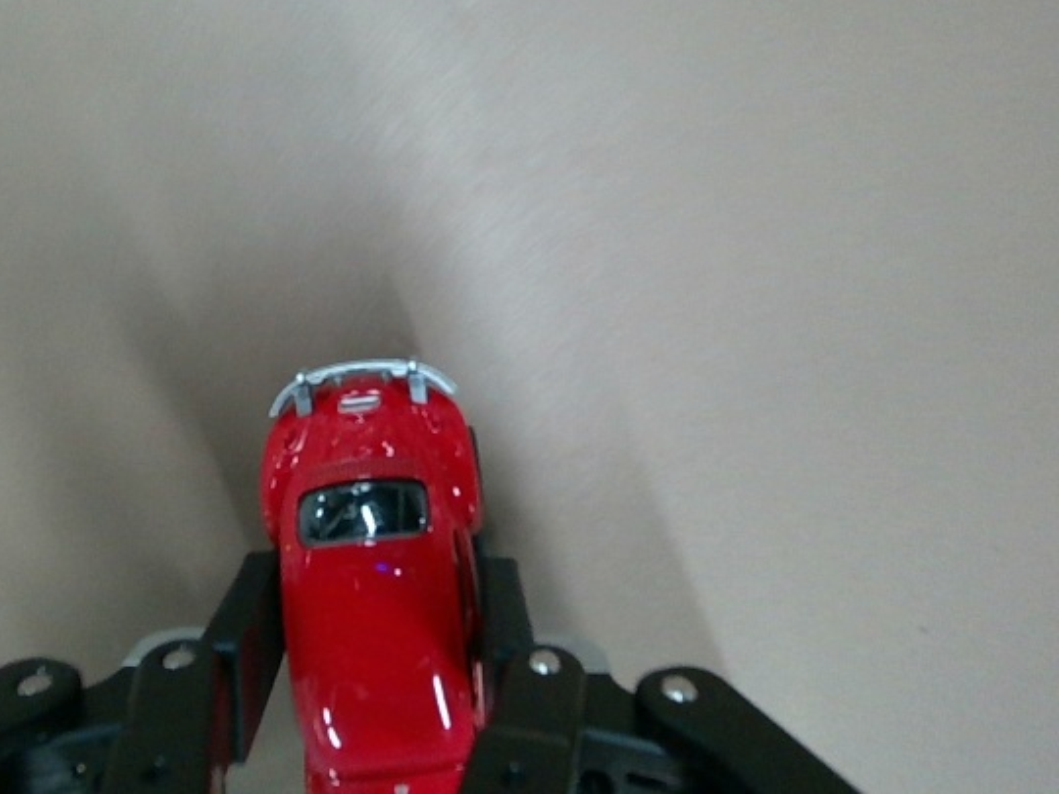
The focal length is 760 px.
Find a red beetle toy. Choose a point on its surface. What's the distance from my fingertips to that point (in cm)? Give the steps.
Where the fingertips would meet: at (386, 602), depth ~ 16.4 cm
Red beetle toy: at (373, 510), depth ~ 14.2 cm
Ahead = object depth - fingertip depth = 14.2 - 16.4 = -2.2 cm
Right of the fingertips ~ -0.1 cm
Down from the fingertips ~ -2.5 cm
Straight-line distance = sqrt(ahead**2 + right**2 + down**2) = sqrt((-2.2)**2 + (-0.1)**2 + (-2.5)**2) = 3.3 cm
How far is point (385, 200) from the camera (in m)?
0.19
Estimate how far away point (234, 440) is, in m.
0.19
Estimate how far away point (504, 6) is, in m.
0.19
